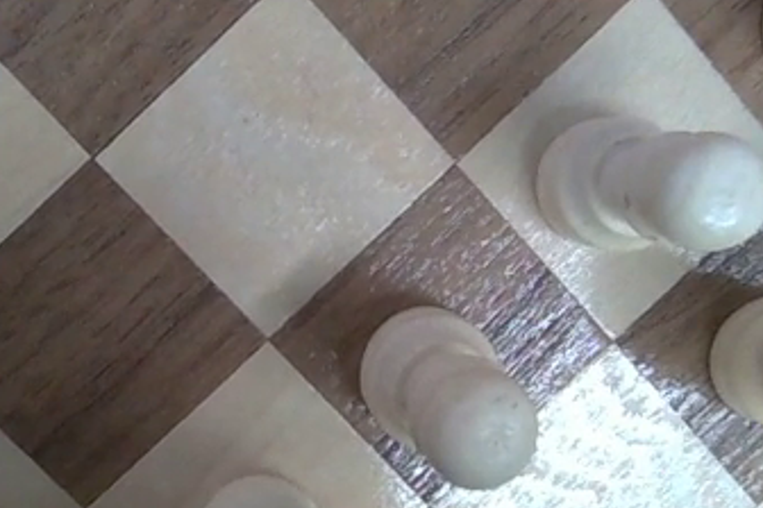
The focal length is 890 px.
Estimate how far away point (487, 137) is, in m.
0.105
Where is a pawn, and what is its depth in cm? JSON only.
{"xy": [627, 184], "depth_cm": 8.9}
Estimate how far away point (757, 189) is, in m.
0.079
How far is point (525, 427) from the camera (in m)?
0.081
